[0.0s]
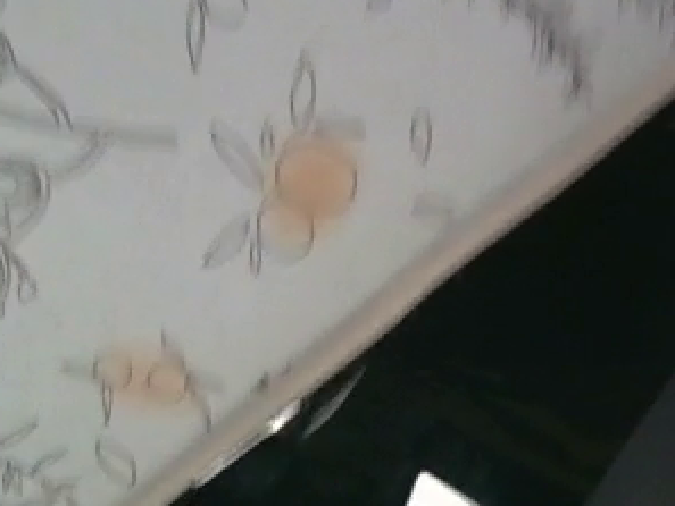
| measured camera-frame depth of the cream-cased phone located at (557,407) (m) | 0.155 |
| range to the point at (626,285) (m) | 0.148 |
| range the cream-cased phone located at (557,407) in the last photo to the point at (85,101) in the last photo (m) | 0.088 |
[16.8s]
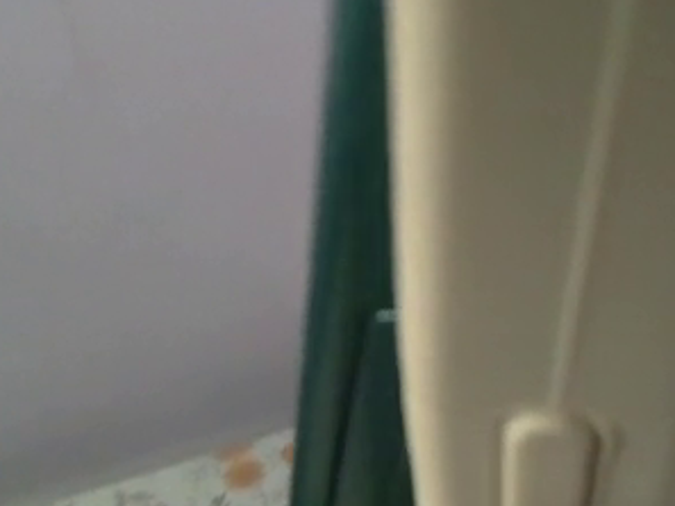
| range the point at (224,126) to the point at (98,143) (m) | 0.082 |
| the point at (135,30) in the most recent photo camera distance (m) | 0.680 |
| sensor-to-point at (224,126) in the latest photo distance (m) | 0.724 |
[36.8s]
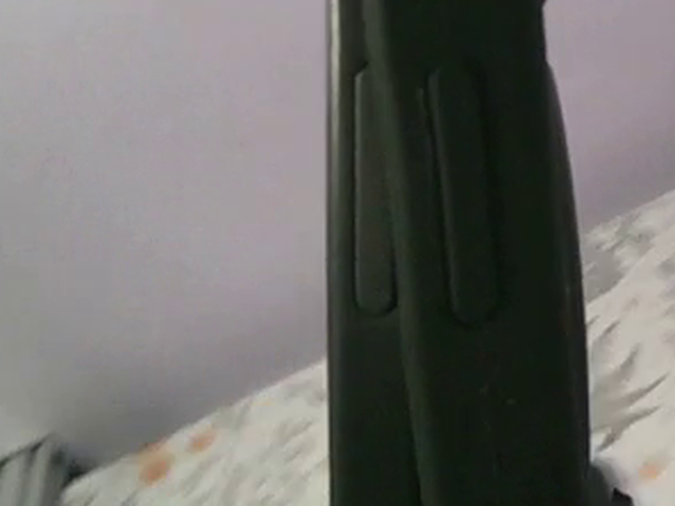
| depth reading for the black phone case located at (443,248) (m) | 0.068 |
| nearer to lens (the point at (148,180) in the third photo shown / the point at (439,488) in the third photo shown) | point at (439,488) in the third photo shown |
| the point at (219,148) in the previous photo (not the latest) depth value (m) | 0.732 |
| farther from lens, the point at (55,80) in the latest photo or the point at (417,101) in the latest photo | point at (55,80) in the latest photo |
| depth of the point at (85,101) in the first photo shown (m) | 0.164 |
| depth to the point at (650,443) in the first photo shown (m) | 0.154 |
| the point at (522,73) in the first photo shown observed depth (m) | 0.150 |
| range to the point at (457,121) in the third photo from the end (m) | 0.154 |
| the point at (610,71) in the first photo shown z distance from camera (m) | 0.147 |
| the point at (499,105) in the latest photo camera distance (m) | 0.065 |
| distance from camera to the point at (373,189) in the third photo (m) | 0.075 |
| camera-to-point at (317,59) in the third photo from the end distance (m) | 0.155 |
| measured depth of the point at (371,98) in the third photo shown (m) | 0.072 |
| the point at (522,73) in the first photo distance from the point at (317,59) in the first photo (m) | 0.032 |
